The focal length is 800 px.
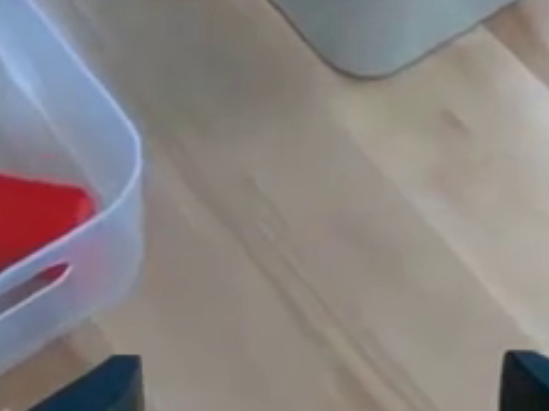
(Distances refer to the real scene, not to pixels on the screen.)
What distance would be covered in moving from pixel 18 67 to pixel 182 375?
164 mm

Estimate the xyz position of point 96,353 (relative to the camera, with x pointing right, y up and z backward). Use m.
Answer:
(-0.069, -0.057, -0.303)

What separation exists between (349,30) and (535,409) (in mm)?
265

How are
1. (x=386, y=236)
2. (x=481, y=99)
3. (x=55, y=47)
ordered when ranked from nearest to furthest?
(x=55, y=47)
(x=386, y=236)
(x=481, y=99)

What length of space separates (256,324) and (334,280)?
0.04 meters

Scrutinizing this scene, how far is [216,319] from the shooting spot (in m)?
0.31

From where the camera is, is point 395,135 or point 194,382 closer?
point 194,382

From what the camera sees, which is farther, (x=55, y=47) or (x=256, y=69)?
(x=256, y=69)

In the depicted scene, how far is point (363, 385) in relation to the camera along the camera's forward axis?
11.86 inches

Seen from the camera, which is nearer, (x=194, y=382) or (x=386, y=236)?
(x=194, y=382)

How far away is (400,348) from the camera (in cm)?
30.8

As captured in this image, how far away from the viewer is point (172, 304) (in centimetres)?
31.3

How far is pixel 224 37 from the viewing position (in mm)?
376

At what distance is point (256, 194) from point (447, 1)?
0.11 meters

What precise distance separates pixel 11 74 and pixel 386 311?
0.20m

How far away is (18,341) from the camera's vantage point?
28.3 centimetres

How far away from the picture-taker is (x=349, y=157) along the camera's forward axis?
348 mm

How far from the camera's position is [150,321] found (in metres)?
0.31

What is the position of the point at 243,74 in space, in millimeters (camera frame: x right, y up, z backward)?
(-14, 59, -367)

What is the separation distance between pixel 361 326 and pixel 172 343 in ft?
0.24

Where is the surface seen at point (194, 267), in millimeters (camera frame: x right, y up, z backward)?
(-32, -26, -321)

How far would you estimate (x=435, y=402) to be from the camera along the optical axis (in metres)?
0.30

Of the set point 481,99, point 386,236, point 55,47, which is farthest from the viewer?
point 481,99
